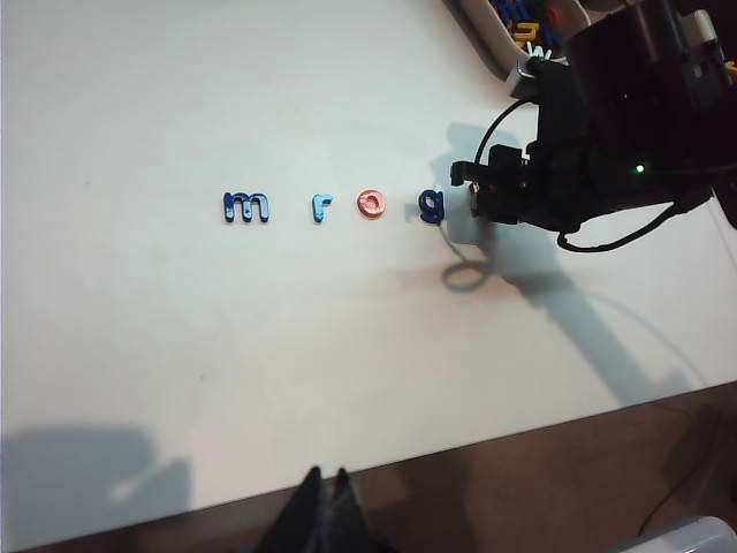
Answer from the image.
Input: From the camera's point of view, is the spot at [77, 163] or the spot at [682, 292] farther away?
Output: That's the spot at [682, 292].
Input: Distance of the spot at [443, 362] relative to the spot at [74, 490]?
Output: Roughly 0.269 metres in a straight line.
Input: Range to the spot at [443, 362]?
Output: I'd estimate 0.429 metres.
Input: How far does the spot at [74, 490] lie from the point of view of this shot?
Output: It's roughly 0.319 metres from the lens.
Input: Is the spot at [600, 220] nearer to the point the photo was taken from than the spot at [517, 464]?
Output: Yes
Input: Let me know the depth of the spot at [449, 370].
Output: 0.428 metres, roughly.
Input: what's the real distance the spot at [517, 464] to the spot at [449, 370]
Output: Roughly 0.903 metres in a straight line.
